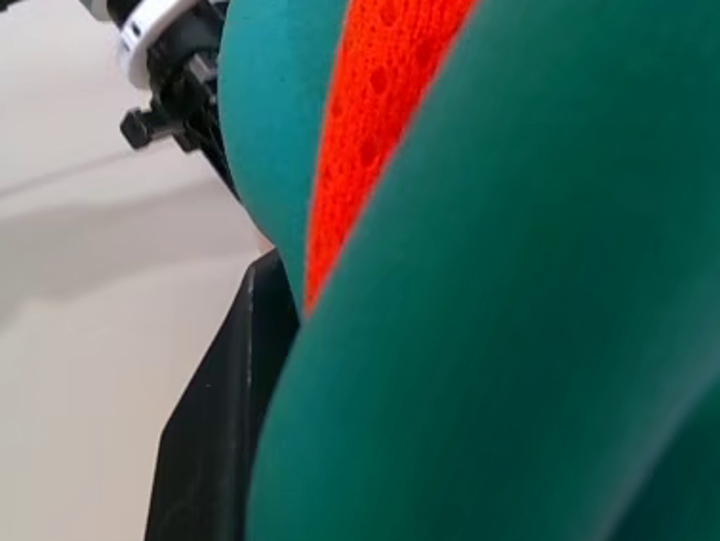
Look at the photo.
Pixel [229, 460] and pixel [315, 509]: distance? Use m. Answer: I'd say 0.011 m.
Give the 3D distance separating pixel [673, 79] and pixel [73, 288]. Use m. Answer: My estimate is 0.351 m.
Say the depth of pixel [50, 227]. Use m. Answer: Somewhere near 0.395 m.
